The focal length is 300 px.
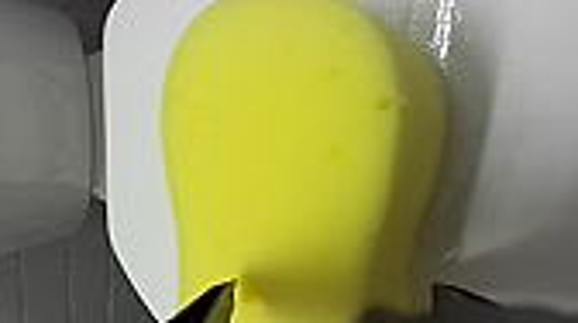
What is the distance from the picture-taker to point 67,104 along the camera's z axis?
386 mm

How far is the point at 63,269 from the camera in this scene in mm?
639

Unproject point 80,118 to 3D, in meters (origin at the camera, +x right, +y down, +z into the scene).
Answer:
(-0.267, -0.061, 0.399)

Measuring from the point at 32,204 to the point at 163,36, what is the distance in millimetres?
317

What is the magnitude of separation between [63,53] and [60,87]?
1.75 inches

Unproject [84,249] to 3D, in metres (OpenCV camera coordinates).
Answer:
(-0.435, 0.188, 0.661)

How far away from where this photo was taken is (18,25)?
34.9cm

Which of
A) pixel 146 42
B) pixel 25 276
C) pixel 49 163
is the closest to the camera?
pixel 146 42

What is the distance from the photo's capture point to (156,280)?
0.291m

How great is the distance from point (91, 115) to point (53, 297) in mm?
475

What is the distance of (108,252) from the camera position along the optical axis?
0.704 m

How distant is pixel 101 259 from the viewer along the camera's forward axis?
2.272ft

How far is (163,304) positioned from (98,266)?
0.519m

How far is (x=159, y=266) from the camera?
0.285m

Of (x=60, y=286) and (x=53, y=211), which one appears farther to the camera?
(x=60, y=286)

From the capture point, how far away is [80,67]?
1.291 feet

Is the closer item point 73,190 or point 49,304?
point 73,190

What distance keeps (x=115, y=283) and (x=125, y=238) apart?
51.6 centimetres

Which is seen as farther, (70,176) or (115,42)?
(70,176)

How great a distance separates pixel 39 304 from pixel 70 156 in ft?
1.416

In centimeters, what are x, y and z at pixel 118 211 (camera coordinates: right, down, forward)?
(-17.4, 5.1, 32.2)

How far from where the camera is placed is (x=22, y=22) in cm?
35.3

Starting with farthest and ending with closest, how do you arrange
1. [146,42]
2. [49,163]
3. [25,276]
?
[25,276], [49,163], [146,42]
